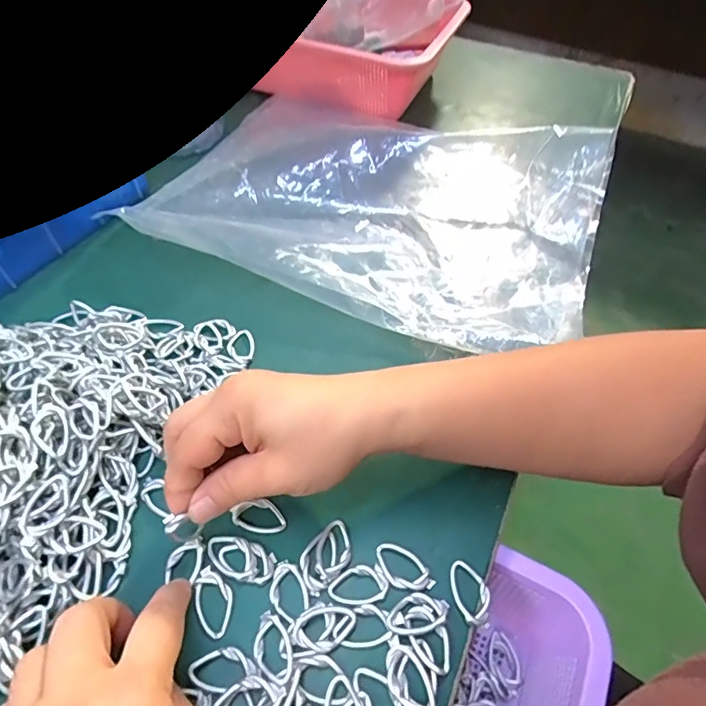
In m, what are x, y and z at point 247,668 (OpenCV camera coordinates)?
(-0.051, 0.154, 0.233)

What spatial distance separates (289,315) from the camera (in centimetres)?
37.1

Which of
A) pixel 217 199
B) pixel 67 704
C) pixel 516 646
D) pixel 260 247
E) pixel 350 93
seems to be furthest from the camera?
pixel 350 93

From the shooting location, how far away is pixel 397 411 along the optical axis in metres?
0.229

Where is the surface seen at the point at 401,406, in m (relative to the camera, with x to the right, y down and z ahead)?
(0.023, 0.026, 0.229)

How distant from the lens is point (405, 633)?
24.2 cm

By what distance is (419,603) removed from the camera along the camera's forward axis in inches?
9.92

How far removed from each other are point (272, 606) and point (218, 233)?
295 mm

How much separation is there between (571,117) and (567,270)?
262 mm

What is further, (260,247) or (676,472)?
(260,247)

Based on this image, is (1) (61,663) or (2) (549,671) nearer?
(1) (61,663)

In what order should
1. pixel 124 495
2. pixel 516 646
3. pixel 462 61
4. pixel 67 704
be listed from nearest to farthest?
pixel 67 704, pixel 124 495, pixel 516 646, pixel 462 61

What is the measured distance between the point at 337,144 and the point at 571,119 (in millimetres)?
302

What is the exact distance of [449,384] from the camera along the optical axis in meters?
0.242

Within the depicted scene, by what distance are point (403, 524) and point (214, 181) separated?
1.154 feet

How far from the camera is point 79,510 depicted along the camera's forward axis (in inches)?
10.41

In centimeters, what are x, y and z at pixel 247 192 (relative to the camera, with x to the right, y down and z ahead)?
(-9.9, -15.1, 45.3)

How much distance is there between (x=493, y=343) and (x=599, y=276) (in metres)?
1.267

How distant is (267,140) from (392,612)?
0.419 meters

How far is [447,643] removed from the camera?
0.791 ft

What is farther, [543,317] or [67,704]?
[543,317]

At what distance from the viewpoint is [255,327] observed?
366 millimetres

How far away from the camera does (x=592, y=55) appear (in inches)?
60.21
